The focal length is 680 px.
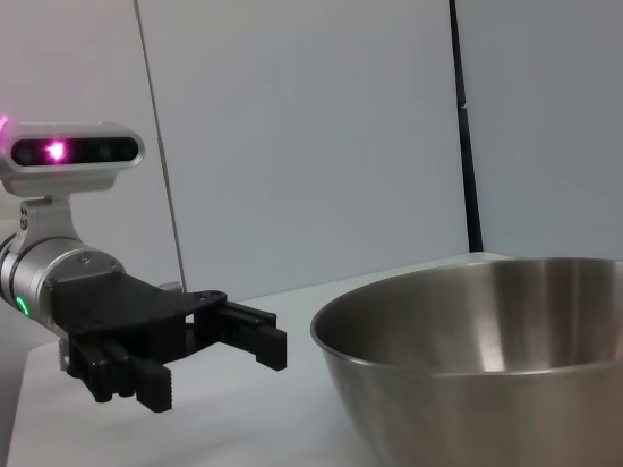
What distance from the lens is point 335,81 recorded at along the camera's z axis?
2.752 feet

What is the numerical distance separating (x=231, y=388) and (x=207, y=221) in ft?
0.917

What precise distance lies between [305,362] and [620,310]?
28.3cm

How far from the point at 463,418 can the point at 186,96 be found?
576mm

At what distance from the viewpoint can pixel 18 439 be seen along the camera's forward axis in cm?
54.3

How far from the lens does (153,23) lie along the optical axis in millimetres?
770

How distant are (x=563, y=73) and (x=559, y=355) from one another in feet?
1.247

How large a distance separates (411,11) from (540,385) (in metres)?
0.657

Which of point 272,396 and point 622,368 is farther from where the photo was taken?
point 272,396

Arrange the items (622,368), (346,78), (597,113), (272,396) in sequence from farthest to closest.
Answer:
(346,78)
(597,113)
(272,396)
(622,368)

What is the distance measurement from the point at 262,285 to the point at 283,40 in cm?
29.5

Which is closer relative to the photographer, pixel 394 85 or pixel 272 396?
pixel 272 396

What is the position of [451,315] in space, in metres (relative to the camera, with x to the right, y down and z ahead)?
(0.101, 0.060, 0.494)

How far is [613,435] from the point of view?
308 mm

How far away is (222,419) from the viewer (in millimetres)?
524

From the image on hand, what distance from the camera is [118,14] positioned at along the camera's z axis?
0.759m

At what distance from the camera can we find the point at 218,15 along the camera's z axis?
2.587ft

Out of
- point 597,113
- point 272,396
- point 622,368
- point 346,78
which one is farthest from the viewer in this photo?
point 346,78

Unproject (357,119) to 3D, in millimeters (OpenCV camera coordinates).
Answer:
(57, -142, 853)

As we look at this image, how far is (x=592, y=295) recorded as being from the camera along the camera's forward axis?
1.464 feet

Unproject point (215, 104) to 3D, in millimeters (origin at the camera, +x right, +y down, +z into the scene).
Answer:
(-111, -149, 800)

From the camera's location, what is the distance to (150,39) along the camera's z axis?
77.1cm
